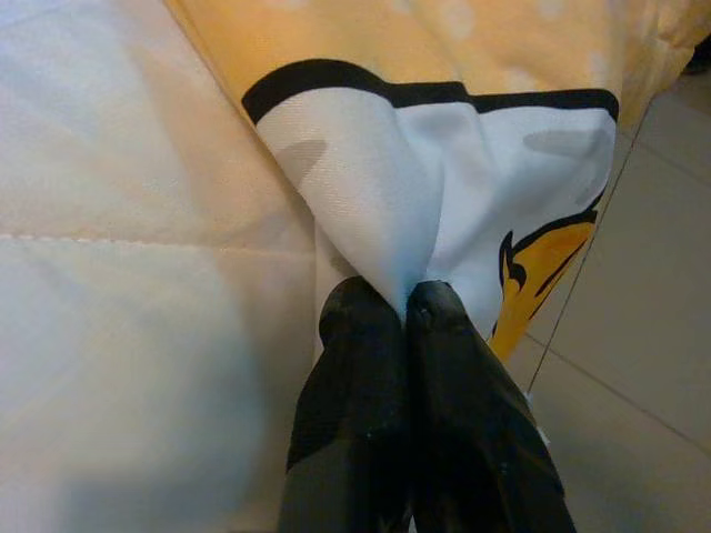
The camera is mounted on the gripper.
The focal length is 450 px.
Q1. When you look at this photo, can you tell me which of the two, the point at (543, 340) or the point at (150, 307), is positioned farther away from the camera that took it?
A) the point at (543, 340)
B) the point at (150, 307)
A1. A)

Q2. Camera-to-point at (52, 257) range?
A) 6.8in
B) 3.1in
A2. B)

Q3. I'm wondering how far the point at (150, 307) is from the point at (90, 240).
A3. 0.6in

